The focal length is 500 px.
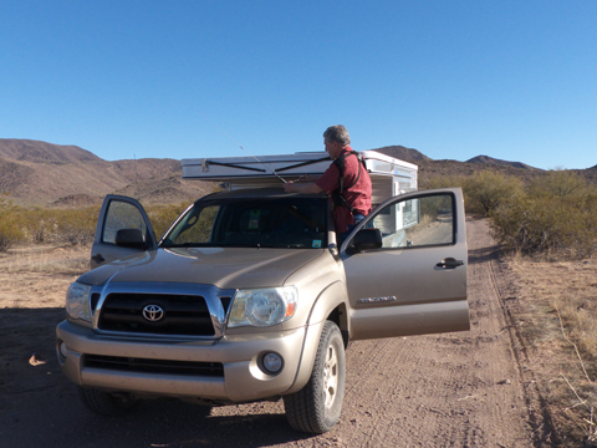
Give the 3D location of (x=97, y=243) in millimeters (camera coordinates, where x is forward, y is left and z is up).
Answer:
(4939, 1961, -188)

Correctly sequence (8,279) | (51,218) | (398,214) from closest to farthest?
(398,214) → (8,279) → (51,218)

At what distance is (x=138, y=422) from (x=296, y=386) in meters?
1.45

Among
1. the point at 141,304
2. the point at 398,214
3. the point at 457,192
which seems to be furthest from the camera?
the point at 398,214

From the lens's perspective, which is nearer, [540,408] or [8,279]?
[540,408]

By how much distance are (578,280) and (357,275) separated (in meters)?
6.51

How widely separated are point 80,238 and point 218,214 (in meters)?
13.6

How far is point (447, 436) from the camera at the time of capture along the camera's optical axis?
3.32 meters

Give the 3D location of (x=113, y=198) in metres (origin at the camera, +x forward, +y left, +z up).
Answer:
(5.01, 1.83, 0.25)

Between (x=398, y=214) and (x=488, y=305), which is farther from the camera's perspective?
(x=488, y=305)

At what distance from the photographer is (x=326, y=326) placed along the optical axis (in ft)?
11.0

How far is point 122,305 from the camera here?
306 centimetres

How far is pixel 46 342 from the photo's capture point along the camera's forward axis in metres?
5.57

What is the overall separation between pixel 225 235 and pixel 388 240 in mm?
1661

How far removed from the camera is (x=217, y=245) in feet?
13.8

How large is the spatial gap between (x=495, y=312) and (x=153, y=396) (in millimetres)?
5154

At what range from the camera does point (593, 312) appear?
630 cm

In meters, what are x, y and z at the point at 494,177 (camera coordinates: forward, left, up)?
(31.42, -12.52, 2.98)

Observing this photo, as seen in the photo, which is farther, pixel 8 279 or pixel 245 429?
pixel 8 279

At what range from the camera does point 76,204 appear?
62.8 metres

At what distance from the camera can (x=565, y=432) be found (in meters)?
3.25

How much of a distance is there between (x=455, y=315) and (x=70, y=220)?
1693 cm

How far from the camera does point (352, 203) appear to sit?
4.51 metres
